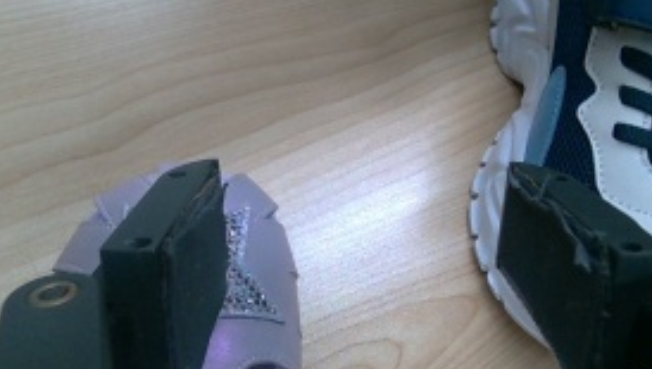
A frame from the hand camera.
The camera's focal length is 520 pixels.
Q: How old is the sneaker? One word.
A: Unknown
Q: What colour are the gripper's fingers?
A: Black
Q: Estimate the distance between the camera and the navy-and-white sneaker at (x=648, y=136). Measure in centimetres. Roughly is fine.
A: 17 cm
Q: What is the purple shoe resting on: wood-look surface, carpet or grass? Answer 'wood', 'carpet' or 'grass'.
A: Wood
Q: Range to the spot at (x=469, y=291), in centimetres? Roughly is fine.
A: 19 cm
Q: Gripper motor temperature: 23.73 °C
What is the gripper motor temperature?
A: 23.73 °C
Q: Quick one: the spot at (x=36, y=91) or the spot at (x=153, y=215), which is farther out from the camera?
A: The spot at (x=36, y=91)
